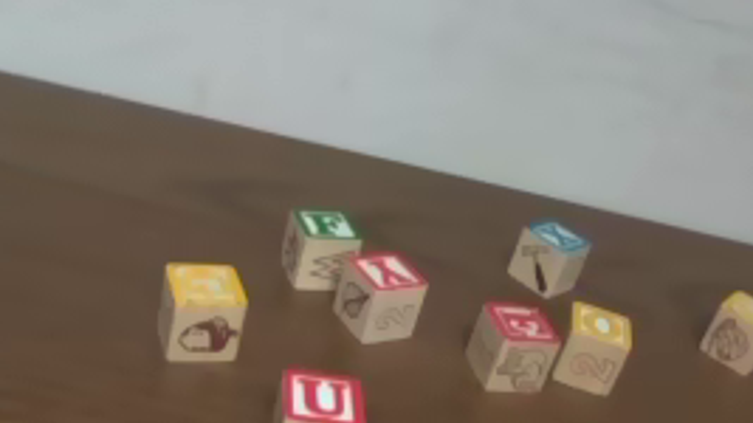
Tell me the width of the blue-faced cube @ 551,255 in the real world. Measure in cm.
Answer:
3.7 centimetres
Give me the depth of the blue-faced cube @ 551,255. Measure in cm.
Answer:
50.4 centimetres
